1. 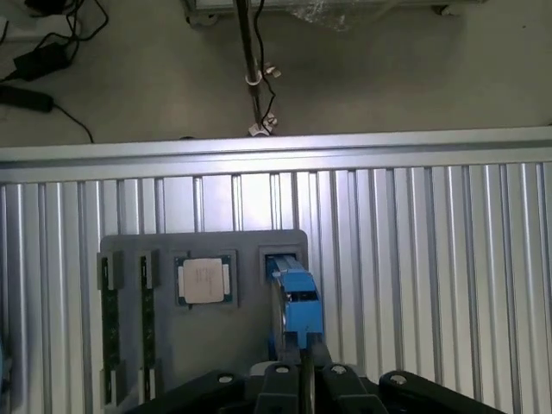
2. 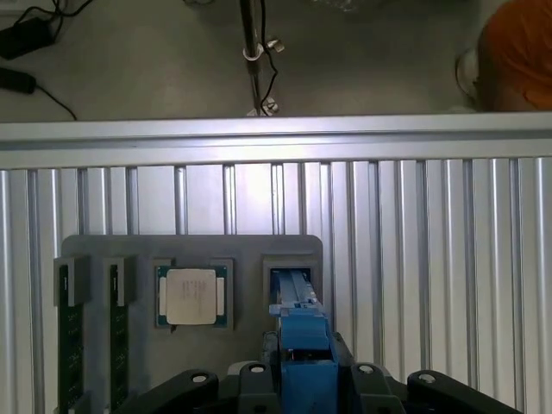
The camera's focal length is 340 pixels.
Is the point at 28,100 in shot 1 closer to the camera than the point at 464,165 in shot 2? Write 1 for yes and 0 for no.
0
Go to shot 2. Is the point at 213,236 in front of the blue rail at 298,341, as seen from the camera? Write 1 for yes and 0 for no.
0
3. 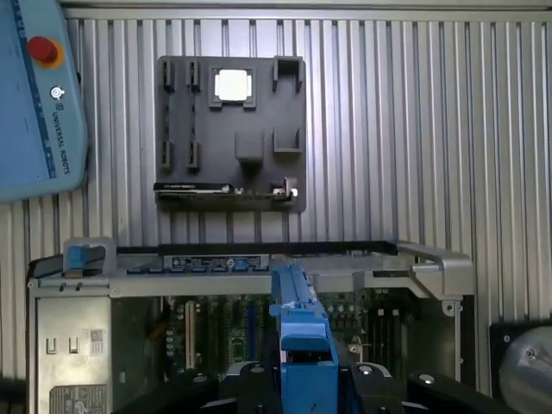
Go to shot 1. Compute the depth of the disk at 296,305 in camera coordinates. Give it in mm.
184
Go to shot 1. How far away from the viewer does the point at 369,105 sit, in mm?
1214
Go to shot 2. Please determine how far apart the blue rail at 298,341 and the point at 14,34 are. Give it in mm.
1433
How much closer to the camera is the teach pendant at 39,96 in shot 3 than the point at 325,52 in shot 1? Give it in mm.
793
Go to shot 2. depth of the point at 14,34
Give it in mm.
1092
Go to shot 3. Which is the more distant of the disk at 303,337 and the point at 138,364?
point at 138,364
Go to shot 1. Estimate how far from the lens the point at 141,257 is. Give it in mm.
308
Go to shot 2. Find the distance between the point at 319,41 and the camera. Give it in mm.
1137
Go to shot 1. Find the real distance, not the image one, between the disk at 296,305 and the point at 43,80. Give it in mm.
1423
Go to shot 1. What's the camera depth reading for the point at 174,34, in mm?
1225
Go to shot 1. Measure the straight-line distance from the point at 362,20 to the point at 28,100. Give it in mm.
1192
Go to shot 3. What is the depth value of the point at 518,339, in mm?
486
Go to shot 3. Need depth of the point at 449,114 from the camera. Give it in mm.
494
